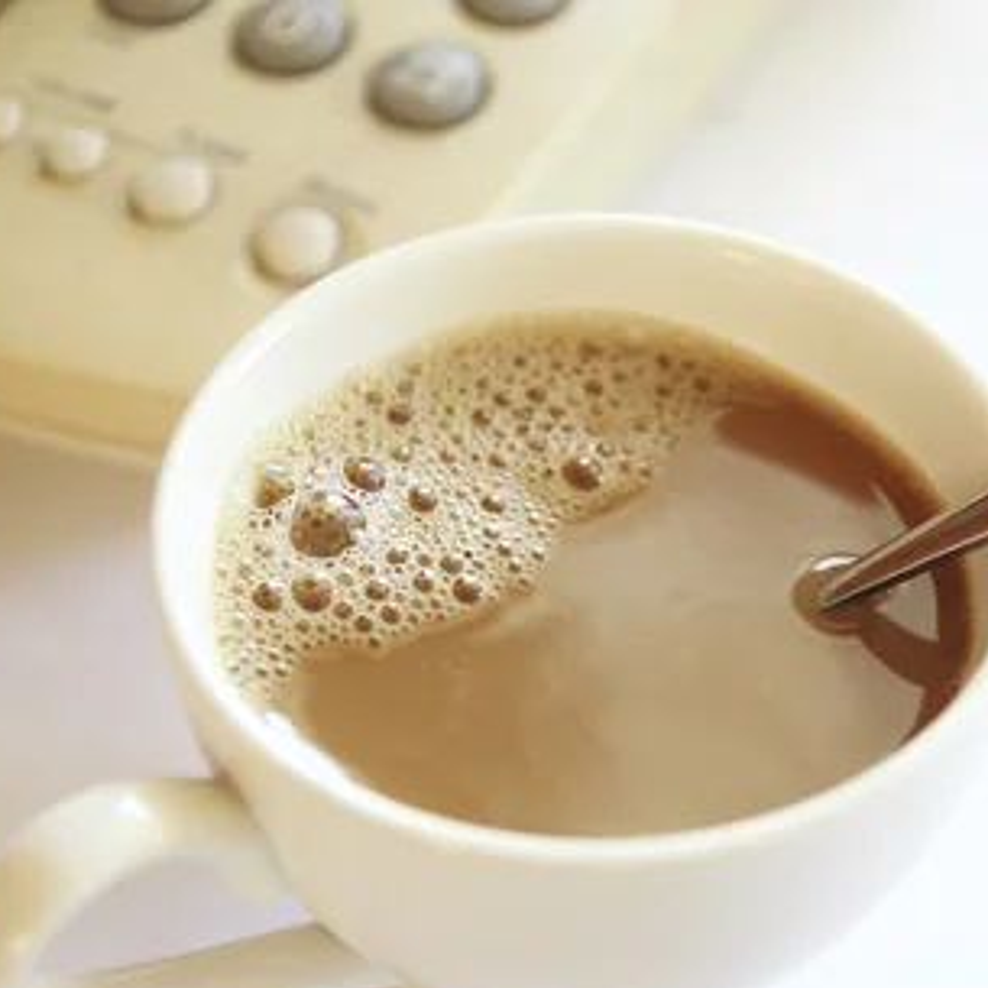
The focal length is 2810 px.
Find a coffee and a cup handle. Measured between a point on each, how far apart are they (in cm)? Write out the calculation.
Coffee: pixel (578, 581), depth ≈ 32.3 cm
Cup handle: pixel (95, 869), depth ≈ 27.4 cm
Gap in the image plane ≈ 5.4 cm
Depth gap = 32.3 - 27.4 = 4.9 cm
Total distance = sqrt(gap in the image plane^2 + depth gap^2) = sqrt(5.4^2 + 4.9^2) = 7.3 cm
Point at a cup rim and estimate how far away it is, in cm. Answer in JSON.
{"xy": [494, 837], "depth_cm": 26.6}
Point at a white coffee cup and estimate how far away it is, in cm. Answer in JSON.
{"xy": [448, 879], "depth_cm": 27.0}
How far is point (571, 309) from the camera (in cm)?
33.3
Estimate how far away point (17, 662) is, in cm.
36.4
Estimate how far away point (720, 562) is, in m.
0.323
